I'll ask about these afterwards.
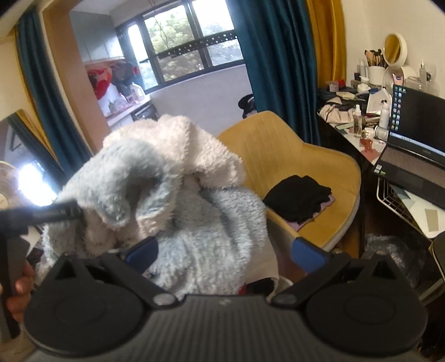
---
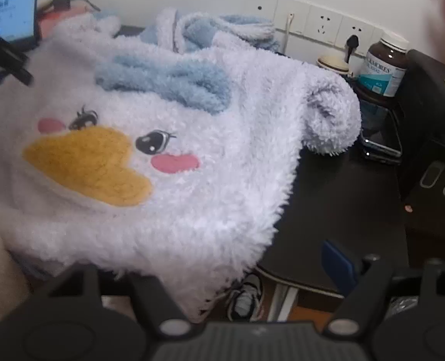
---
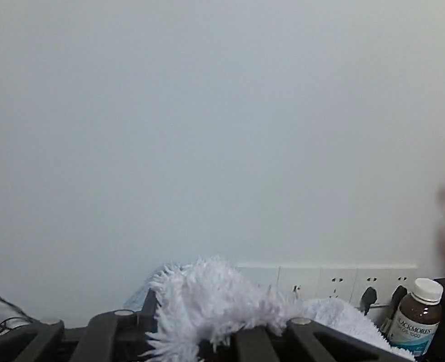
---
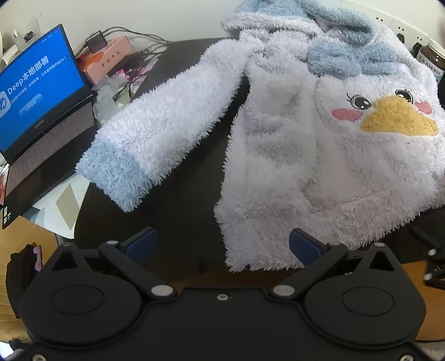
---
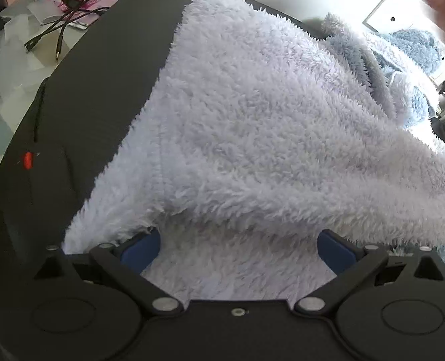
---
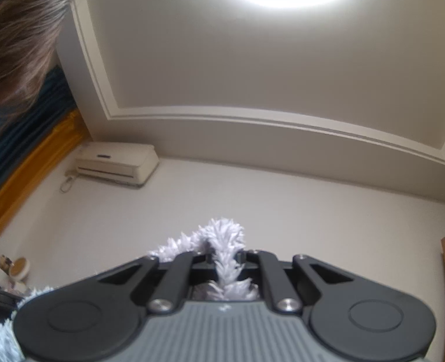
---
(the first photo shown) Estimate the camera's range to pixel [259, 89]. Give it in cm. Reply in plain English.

Its depth is about 113.9 cm.

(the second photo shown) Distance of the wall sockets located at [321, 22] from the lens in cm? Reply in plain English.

Its depth is about 62.2 cm.

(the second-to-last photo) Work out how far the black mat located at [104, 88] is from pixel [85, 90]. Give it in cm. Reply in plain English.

Roughly 1.7 cm.

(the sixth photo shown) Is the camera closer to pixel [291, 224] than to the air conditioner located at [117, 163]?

yes

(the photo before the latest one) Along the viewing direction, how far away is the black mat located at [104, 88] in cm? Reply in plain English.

It's roughly 18.5 cm from the lens.

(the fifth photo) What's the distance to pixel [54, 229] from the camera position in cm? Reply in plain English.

It's about 13.1 cm away.

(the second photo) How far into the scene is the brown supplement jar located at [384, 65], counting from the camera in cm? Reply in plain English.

The camera is 47.4 cm from the brown supplement jar located at [384, 65].

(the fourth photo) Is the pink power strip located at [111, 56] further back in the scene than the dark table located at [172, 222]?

yes

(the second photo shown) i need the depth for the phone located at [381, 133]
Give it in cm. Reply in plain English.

It's 39.9 cm away.

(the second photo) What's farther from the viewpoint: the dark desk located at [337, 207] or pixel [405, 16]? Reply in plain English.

I think pixel [405, 16].

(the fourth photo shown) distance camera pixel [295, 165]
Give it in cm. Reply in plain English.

Close to 21.1 cm.

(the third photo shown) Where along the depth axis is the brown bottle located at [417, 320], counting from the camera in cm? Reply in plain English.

50.5 cm from the camera.

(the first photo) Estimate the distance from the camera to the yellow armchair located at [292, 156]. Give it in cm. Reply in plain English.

Maybe 100.5 cm.

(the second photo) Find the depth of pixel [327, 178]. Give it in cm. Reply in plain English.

Close to 34.4 cm.

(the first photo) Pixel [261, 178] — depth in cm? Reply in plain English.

96.0 cm or so.

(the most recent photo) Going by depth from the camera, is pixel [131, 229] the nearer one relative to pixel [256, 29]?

no

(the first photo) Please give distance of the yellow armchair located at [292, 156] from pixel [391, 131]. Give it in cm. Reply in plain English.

They're about 52.5 cm apart.

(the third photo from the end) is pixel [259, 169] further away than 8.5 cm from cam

yes

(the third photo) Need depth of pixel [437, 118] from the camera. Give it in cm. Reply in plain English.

Roughly 58.7 cm.

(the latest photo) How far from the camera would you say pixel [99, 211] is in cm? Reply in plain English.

I'd say 135.3 cm.

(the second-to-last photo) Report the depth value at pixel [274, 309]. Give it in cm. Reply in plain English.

Pixel [274, 309] sits about 5.8 cm away.

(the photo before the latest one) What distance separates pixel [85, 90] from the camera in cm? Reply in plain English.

Depth: 17.8 cm.

